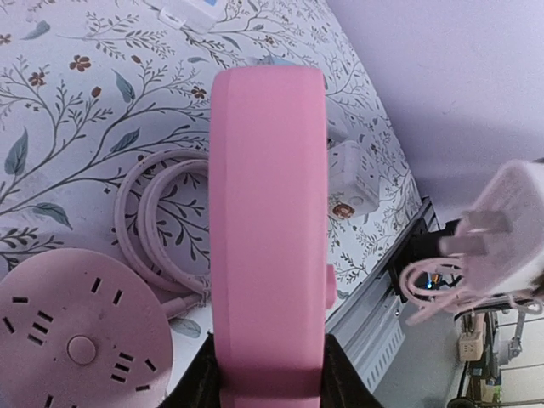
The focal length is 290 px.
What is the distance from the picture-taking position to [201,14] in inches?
9.03

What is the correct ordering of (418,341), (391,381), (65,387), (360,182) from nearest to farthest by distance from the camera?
(65,387) < (360,182) < (391,381) < (418,341)

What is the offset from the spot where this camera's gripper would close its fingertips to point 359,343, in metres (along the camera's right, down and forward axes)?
(0.098, 0.106, 0.189)

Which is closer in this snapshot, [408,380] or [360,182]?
[360,182]

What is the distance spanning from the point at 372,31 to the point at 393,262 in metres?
0.499

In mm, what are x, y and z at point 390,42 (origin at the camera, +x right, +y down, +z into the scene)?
(265, -346, 533)

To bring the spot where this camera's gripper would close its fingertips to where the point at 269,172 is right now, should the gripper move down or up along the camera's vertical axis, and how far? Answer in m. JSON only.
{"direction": "up", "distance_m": 0.058}

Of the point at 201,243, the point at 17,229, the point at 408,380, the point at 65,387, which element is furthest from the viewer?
the point at 408,380

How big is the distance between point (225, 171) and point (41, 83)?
17.8 cm

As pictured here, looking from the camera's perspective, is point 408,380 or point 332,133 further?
point 408,380

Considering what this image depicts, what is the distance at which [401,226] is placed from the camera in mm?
440

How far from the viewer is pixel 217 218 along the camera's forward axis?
0.230 feet

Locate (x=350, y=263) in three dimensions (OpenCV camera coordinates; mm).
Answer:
(91, 71, 313)

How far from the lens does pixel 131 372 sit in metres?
0.115

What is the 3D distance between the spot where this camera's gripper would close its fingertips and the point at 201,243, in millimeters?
118

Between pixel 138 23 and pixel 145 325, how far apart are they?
24.3cm

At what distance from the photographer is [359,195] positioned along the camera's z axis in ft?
0.843

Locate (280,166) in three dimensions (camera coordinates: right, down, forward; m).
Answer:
(0.002, -0.008, 0.068)

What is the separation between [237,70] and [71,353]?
13.6 centimetres

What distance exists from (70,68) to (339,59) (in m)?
0.438

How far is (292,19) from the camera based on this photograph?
1.314 ft

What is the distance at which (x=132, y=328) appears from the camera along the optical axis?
12.5 cm

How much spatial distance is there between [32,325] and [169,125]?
165 millimetres

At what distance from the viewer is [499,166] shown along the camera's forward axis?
1.557ft

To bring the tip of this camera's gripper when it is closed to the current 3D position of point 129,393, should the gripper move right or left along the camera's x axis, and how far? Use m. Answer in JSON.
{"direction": "left", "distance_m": 0.070}

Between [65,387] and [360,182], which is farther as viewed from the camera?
[360,182]

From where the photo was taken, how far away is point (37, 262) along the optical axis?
0.100 meters
